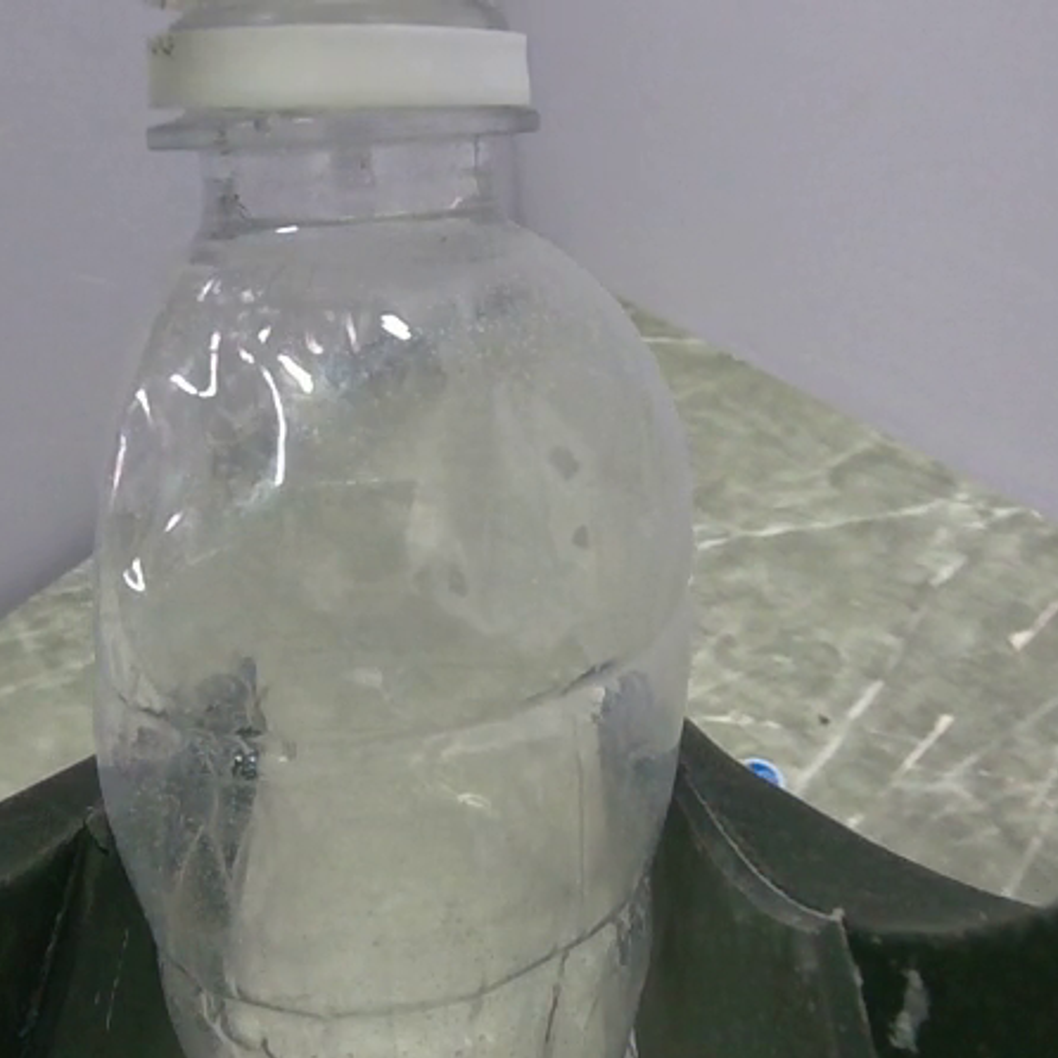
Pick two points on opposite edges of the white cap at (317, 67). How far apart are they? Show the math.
True size: about 3.0 cm
Opposite edges: (150, 67), (527, 67)
Size in the image = 527 - 150 = 377 px
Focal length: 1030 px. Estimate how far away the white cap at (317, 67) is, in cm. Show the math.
Distance from the camera = focal length * true size / size in the image = 1030 * 3.0 / 377 = 8.2 cm
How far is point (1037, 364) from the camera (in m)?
0.595
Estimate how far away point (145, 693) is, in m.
0.081
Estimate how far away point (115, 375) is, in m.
0.725
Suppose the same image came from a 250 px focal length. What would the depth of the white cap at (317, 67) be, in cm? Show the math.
Distance from the camera = focal length * true size / size in the image = 250 * 3.0 / 377 = 2.0 cm
